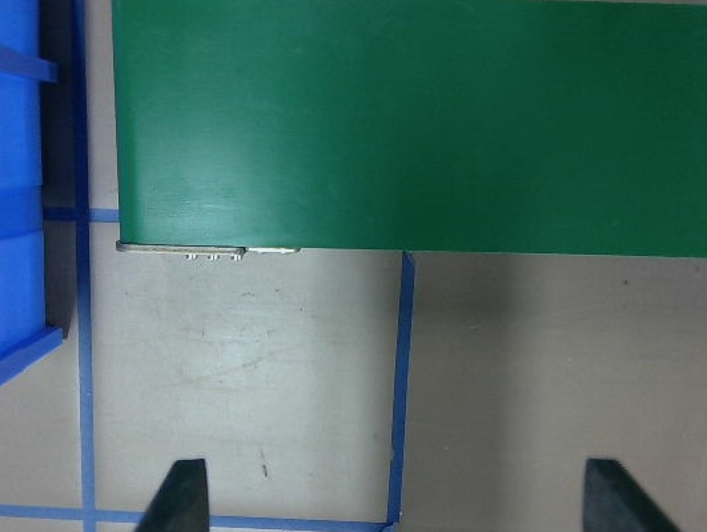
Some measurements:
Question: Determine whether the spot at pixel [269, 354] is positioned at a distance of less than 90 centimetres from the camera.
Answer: Yes.

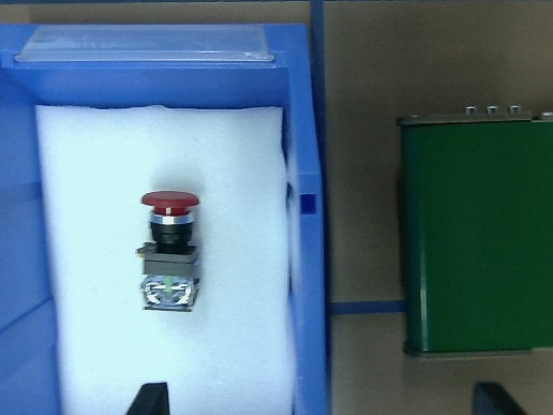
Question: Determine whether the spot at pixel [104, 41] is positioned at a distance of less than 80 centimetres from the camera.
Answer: Yes.

